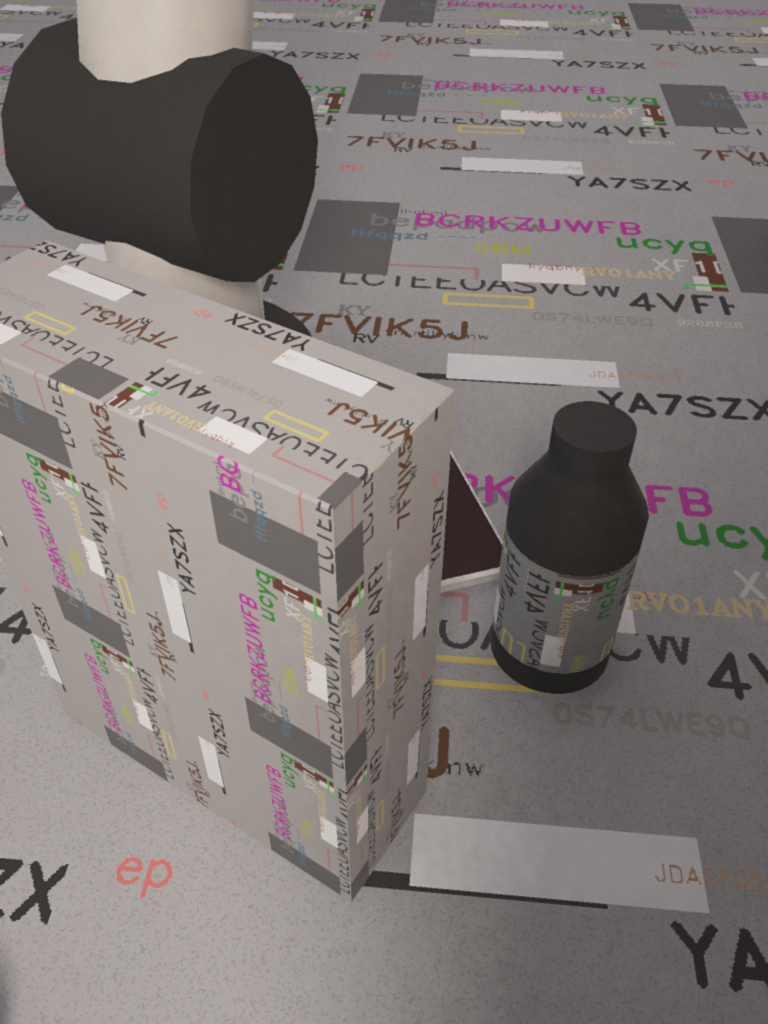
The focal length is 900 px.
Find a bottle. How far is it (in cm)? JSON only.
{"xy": [569, 552], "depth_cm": 33.3}
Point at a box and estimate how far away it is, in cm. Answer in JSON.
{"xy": [227, 550], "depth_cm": 22.6}
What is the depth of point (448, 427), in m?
0.23
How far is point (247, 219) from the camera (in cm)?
43.2
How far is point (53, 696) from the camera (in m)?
0.39
